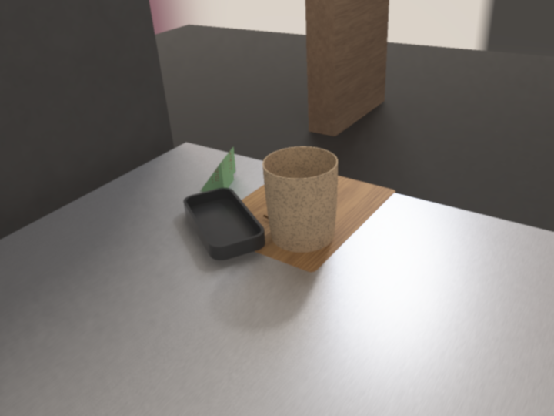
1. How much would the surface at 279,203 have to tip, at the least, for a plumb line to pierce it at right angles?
88°
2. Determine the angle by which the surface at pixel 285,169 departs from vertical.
1°
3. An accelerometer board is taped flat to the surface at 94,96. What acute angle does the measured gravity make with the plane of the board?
0°
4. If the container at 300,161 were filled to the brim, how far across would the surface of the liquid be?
13 cm
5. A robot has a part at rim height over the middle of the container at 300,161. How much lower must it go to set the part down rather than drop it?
15 cm
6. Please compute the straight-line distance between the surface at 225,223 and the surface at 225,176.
16 cm
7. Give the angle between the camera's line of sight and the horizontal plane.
30°
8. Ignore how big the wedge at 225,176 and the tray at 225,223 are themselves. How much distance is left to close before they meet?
3 cm
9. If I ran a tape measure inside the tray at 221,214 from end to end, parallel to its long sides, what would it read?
21 cm
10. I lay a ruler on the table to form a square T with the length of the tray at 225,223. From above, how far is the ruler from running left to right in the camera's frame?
22°
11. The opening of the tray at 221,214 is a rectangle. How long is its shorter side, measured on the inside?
10 cm
